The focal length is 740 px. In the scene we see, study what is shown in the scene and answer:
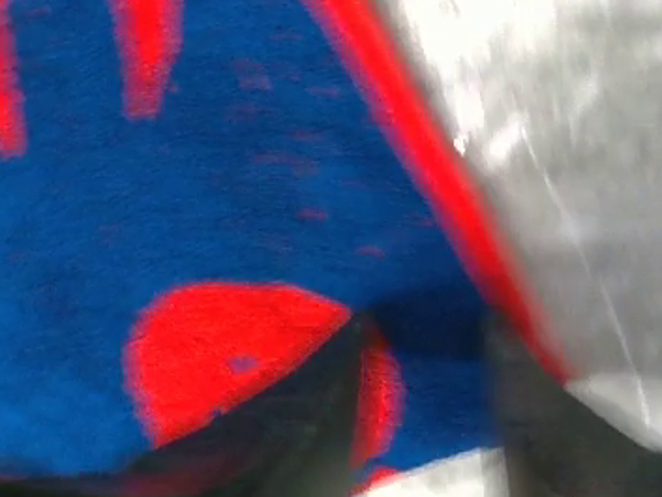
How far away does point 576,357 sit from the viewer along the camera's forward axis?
0.474 ft

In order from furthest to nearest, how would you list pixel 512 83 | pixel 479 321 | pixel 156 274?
pixel 156 274
pixel 479 321
pixel 512 83

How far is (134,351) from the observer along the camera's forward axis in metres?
0.187

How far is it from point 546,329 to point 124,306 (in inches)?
3.83

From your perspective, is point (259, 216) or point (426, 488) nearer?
point (259, 216)

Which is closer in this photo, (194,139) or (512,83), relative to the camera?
(512,83)

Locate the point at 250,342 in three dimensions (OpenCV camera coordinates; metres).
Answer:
(-0.017, 0.021, 0.170)

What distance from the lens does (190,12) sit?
14.1 centimetres

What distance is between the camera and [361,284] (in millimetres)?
152

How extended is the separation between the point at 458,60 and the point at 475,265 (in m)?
0.039

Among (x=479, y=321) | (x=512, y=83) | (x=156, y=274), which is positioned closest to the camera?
(x=512, y=83)

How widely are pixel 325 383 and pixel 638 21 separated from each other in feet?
0.246

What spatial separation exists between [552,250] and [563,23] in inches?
1.67

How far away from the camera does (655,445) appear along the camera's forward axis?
146 millimetres

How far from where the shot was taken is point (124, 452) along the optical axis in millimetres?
206

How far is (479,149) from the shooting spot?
0.438 feet

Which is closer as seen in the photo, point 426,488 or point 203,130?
point 203,130

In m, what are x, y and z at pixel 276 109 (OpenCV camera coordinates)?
(-0.010, -0.026, 0.142)

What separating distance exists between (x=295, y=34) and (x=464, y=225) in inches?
1.83

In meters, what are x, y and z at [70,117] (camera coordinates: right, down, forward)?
(-0.053, -0.027, 0.162)

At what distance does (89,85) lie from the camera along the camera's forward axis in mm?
157

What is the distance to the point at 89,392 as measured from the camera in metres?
0.200
